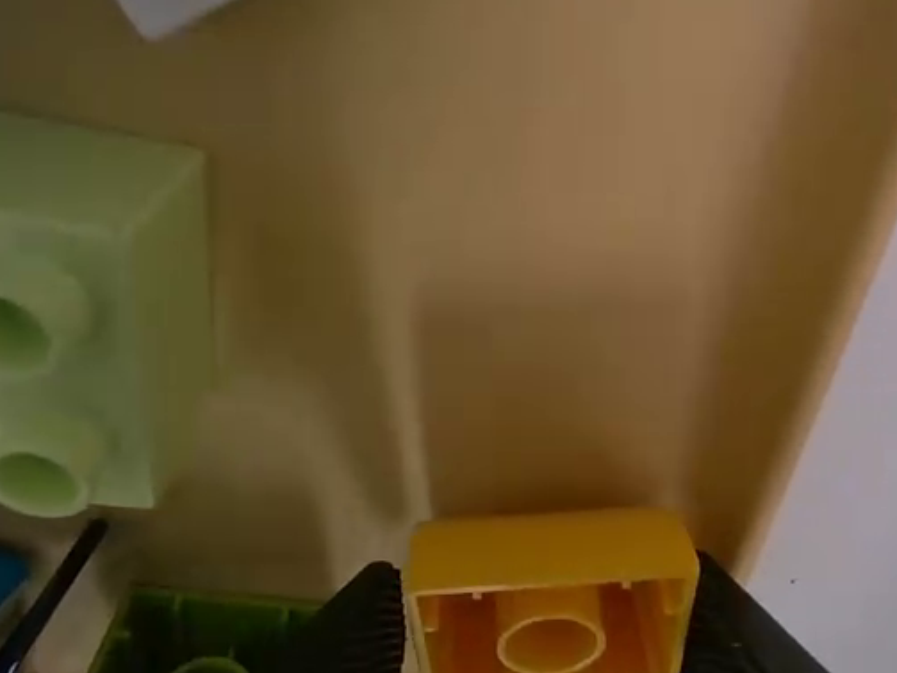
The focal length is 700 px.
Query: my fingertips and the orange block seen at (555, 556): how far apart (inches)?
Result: 0.9
